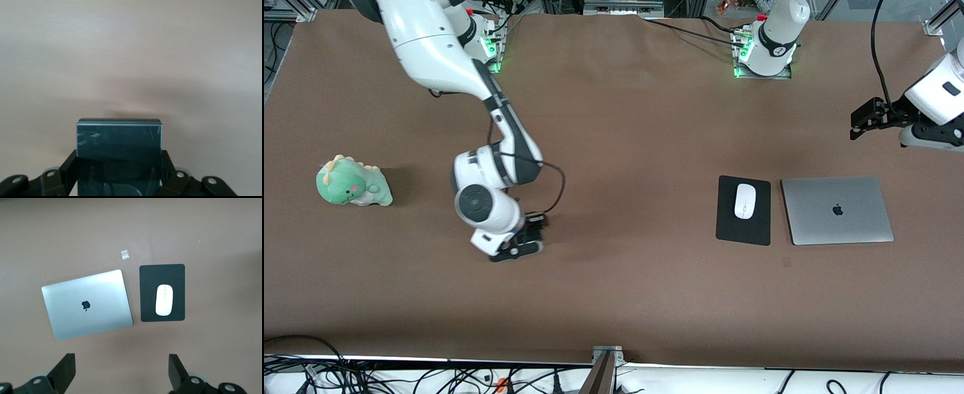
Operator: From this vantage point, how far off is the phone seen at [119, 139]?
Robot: 13.6 cm
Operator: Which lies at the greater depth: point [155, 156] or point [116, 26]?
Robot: point [116, 26]
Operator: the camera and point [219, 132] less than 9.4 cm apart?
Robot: no
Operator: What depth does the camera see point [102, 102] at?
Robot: 21.0 cm
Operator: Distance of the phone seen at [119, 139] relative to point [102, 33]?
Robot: 13.0 cm
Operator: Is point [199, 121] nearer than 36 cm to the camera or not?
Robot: yes
